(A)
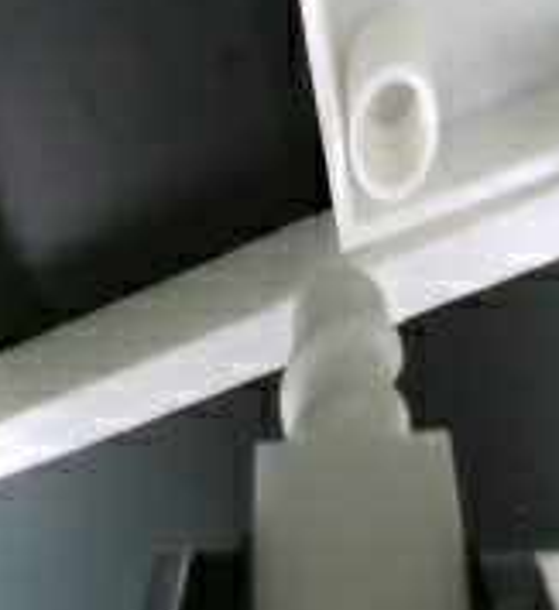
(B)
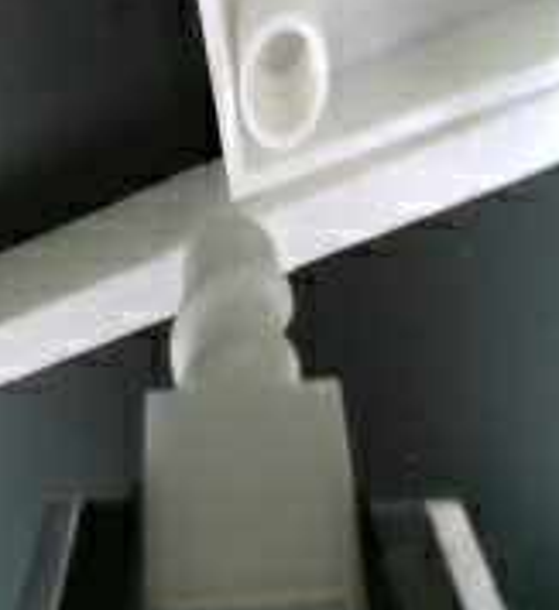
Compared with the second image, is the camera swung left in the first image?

Yes

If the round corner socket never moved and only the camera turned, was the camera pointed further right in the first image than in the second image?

No

